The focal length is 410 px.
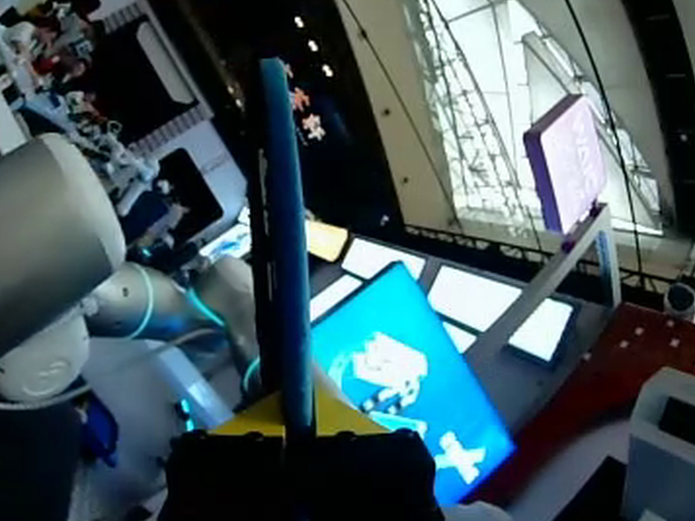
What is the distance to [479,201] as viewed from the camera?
6274 mm

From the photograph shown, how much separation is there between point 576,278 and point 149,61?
7.112m

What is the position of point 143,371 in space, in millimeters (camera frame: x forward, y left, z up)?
(3714, 2029, -1162)

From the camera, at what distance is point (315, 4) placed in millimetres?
5941

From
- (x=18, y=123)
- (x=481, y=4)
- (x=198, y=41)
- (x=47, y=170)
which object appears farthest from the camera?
(x=198, y=41)

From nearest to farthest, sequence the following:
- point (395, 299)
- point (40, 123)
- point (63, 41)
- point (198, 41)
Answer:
1. point (395, 299)
2. point (40, 123)
3. point (63, 41)
4. point (198, 41)

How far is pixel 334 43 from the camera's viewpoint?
623.6cm

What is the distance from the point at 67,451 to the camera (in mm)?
678

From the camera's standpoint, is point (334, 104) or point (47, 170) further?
point (334, 104)

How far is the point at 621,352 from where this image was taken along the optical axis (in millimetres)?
2214

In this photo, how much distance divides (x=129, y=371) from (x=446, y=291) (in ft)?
9.944

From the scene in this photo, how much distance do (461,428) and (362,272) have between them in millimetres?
3865

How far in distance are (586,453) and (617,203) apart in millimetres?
3325

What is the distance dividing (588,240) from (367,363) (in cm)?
172.9

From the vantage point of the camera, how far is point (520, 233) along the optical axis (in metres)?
5.306

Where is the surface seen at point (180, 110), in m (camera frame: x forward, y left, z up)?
(6.522, 2.920, 2.644)

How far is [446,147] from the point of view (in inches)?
256.64

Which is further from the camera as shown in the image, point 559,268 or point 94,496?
point 559,268

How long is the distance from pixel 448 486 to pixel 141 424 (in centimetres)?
244.0

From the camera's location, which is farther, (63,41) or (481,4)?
(481,4)

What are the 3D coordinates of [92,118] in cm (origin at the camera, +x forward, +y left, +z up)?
(386.6, 289.2, 160.8)

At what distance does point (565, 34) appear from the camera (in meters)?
4.140

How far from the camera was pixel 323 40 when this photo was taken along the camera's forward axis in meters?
6.341
